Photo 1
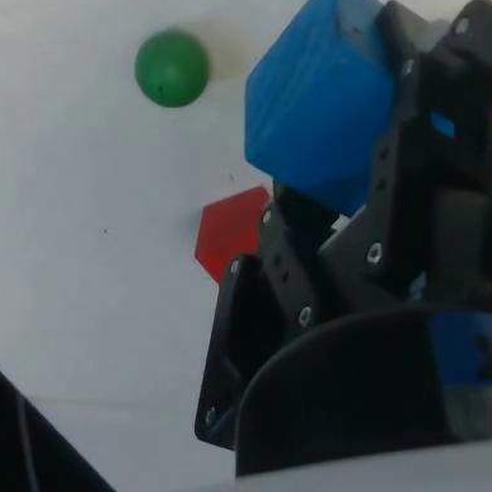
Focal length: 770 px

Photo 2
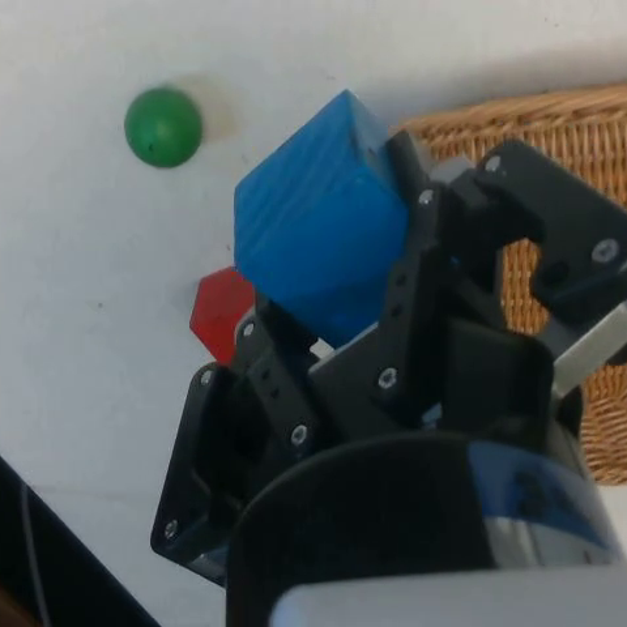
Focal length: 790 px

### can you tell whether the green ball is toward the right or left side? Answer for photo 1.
Left

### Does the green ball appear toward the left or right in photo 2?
Left

